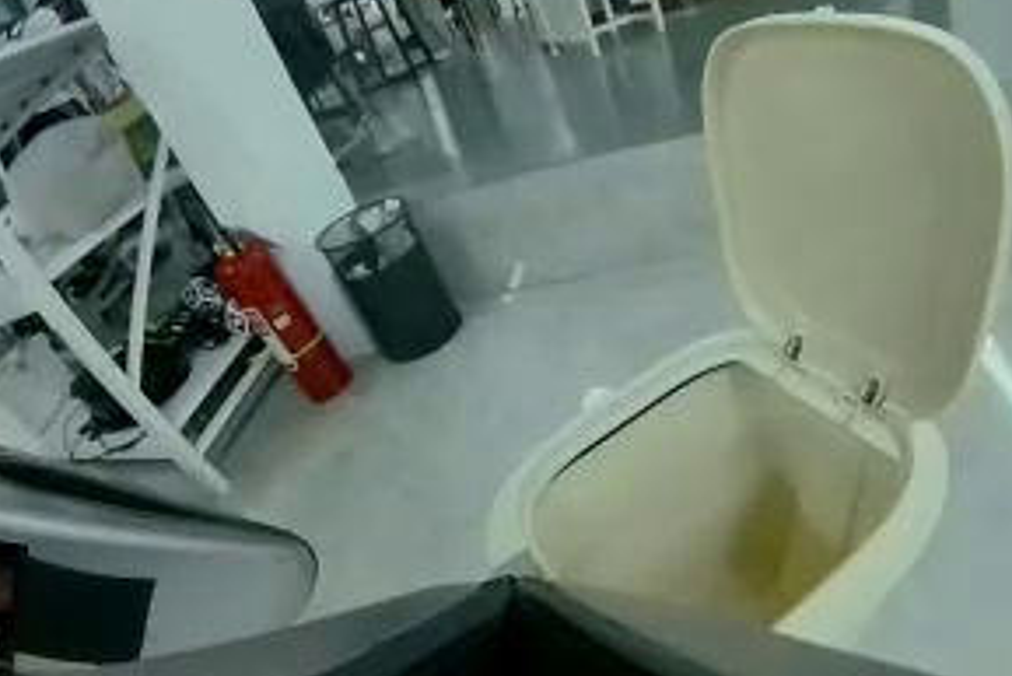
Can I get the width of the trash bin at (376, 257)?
about 20.2 centimeters
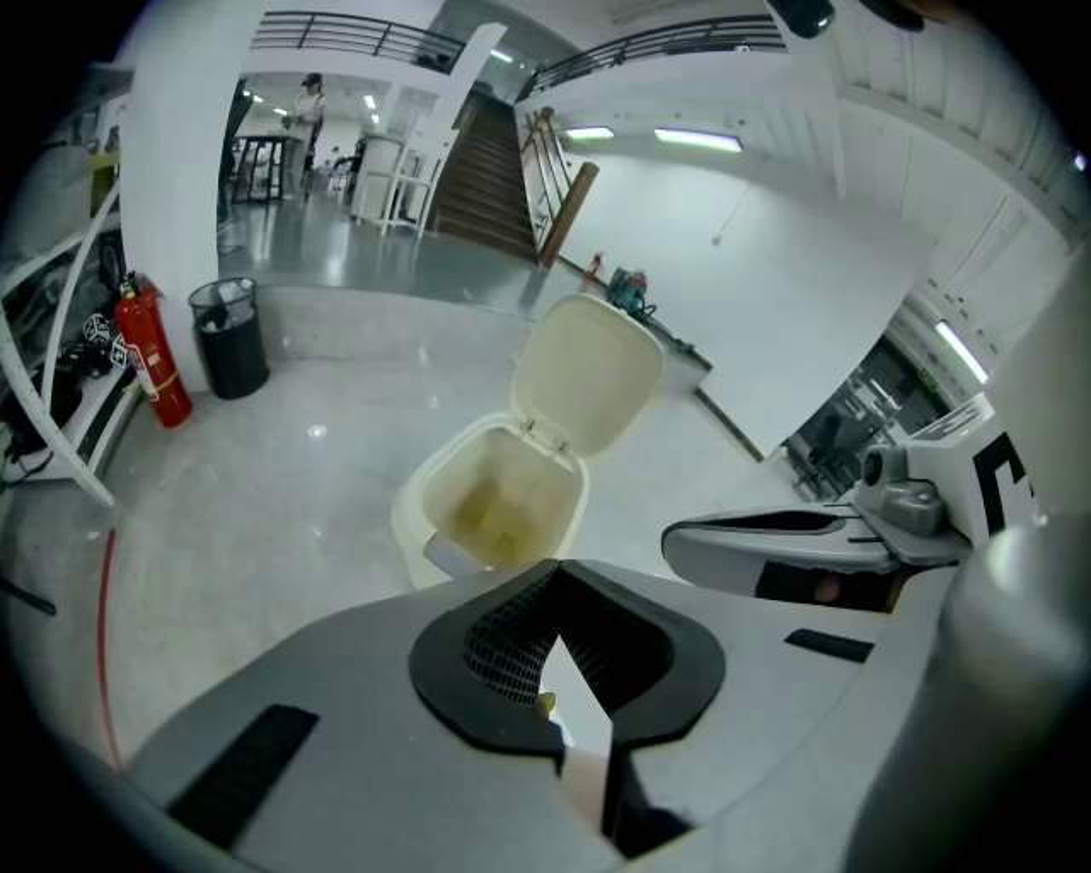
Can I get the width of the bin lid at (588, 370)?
about 18.3 centimeters
